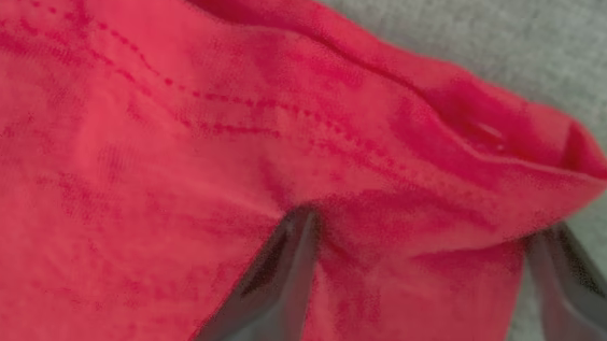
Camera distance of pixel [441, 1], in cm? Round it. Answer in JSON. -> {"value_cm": 9}
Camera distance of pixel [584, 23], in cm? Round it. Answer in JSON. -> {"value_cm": 9}
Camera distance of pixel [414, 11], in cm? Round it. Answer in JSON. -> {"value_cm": 9}
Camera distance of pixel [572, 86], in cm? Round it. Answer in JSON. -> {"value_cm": 9}
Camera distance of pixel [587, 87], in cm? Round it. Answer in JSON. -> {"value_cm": 9}
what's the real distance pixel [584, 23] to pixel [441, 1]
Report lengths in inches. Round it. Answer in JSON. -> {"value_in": 1}
